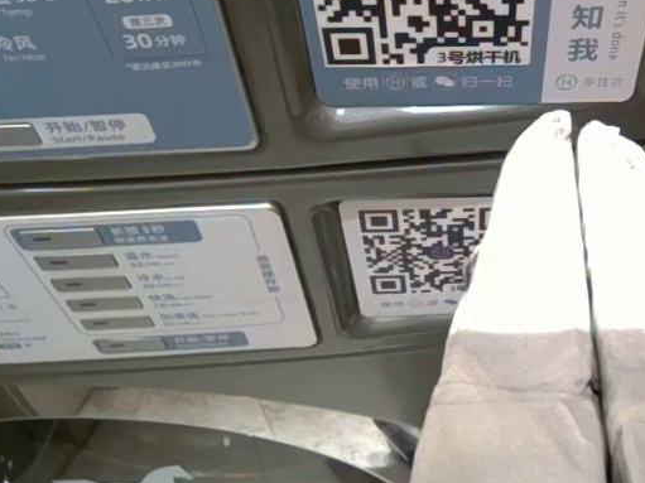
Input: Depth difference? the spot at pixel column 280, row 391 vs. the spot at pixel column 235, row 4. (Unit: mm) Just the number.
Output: 196
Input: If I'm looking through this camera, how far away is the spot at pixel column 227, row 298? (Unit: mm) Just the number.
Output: 356
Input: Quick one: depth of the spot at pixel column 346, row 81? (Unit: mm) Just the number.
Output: 261
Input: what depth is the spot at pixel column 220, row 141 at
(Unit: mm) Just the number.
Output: 278
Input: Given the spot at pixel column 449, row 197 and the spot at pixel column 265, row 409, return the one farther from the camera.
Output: spot at pixel column 265, row 409
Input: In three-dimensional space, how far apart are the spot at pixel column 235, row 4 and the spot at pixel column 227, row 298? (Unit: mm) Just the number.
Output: 151
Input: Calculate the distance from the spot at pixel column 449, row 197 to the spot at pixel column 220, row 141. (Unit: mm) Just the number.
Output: 87
